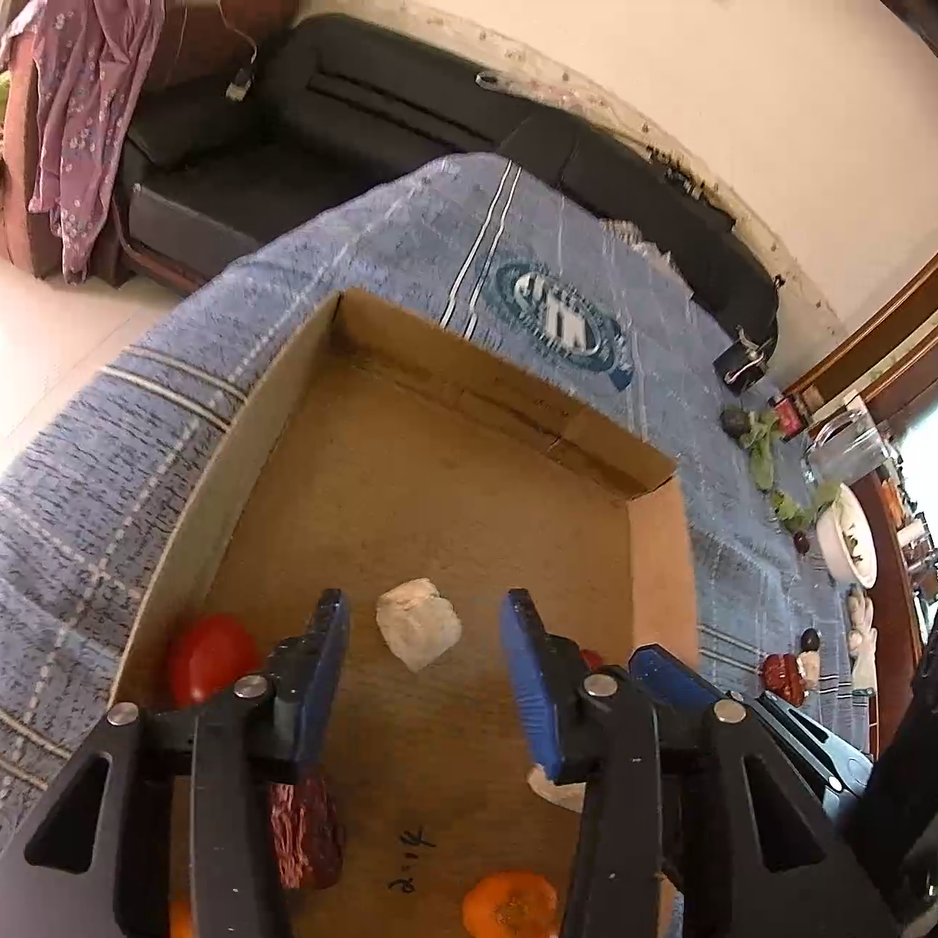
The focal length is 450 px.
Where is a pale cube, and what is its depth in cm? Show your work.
Location: (419, 633)
Endpoints: (396, 586), (439, 657)
Span in the image = √((439 - 396)² + (657 - 586)²) = 83 px
True span ≈ 2.6 cm
Depth = focal length · true span / span in the image = 450 · 2.6 / 83 = 14.1 cm
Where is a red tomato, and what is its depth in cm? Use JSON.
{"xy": [211, 659], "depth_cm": 10.0}
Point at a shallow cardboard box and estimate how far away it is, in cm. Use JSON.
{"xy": [661, 556], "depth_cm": 21.0}
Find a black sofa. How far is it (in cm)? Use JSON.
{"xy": [430, 123], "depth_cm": 92.8}
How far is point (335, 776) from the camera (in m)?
0.118
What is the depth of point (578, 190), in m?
0.965
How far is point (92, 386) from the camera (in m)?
0.142
